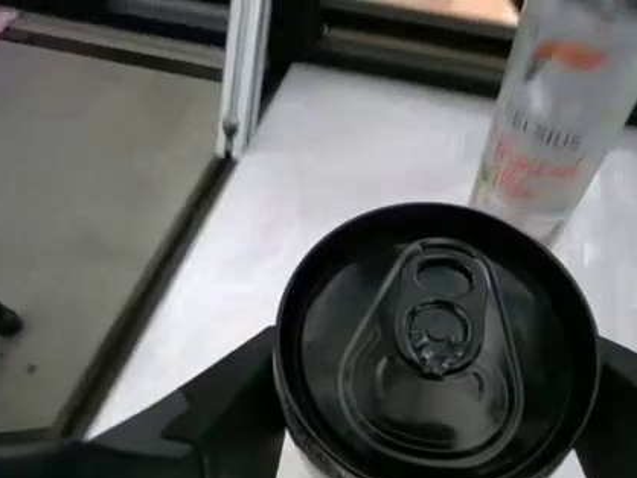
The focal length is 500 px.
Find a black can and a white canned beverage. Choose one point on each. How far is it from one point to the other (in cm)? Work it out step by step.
Black can: at (439, 364), depth ≈ 8.2 cm
White canned beverage: at (588, 43), depth ≈ 17.7 cm
Offset in the image plane ≈ 11.8 cm
Depth offset = 17.7 - 8.2 = 9.5 cm
Total distance = √(offset in the image plane² + depth offset²) = √(11.8² + 9.5²) = 15.1 cm
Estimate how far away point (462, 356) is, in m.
0.08
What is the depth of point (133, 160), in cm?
139.4
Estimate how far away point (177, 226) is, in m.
0.31
